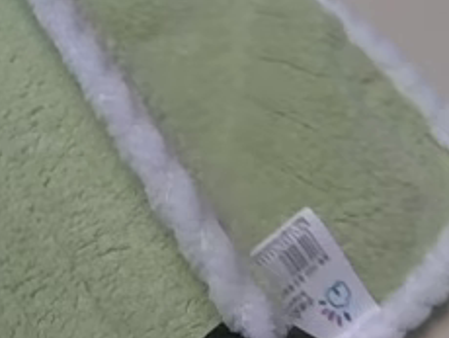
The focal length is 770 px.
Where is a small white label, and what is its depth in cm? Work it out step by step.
Pixel: (313, 266)
Opposite edges: (278, 230), (344, 331)
Size in the image = sqrt((344 - 278)**2 + (331 - 230)**2) = 121 px
True size ~ 2.7 cm
Depth = focal length * true size / size in the image = 770 * 2.7 / 121 = 17.2 cm
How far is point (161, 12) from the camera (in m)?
0.203
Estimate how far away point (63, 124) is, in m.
0.175
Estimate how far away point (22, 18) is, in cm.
18.8
